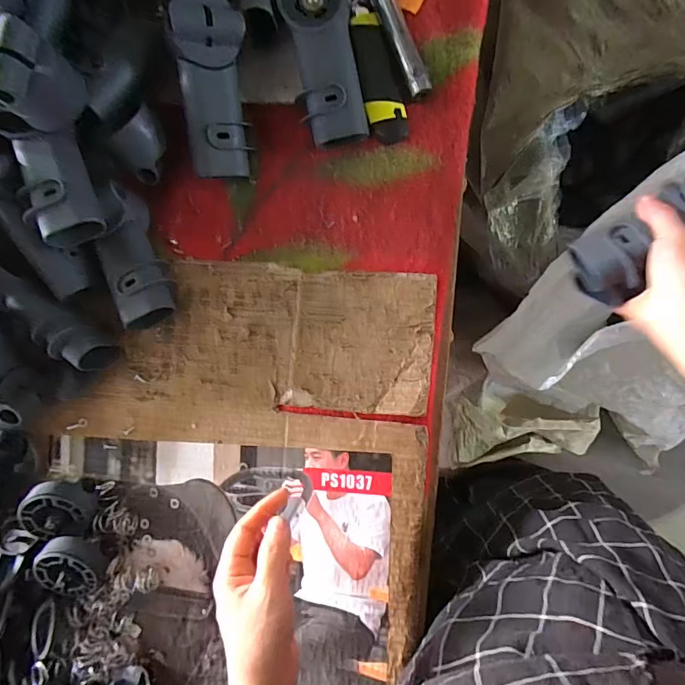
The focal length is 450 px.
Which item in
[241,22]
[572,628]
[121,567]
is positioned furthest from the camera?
[121,567]

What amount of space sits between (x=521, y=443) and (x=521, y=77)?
664 millimetres

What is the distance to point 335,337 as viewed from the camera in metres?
0.458

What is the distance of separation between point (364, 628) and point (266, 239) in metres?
0.405

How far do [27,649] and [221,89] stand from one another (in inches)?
23.66

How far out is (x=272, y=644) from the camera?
0.995 ft

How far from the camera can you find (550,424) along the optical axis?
2.611 feet

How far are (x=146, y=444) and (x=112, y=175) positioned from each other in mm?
283

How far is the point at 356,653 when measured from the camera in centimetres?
43.3

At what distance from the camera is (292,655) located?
0.314m

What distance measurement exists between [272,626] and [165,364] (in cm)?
28.9

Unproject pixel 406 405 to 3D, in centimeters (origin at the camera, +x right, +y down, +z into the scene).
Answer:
(6.3, 6.1, 43.2)

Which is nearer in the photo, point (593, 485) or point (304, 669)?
point (304, 669)

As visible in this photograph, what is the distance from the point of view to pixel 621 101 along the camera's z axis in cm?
62.3

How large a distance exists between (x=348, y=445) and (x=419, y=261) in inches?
7.84

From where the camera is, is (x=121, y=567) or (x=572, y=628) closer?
(x=572, y=628)

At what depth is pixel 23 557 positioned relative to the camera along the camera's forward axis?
1.625ft

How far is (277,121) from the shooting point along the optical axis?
1.548ft

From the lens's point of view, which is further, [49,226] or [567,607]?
[49,226]

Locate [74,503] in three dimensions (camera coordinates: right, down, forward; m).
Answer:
(-0.276, 0.166, 0.474)

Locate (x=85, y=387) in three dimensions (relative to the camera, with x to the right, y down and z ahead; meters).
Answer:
(-0.280, 0.049, 0.503)

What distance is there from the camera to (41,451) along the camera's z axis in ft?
1.695

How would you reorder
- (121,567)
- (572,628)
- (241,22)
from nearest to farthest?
(572,628) < (241,22) < (121,567)
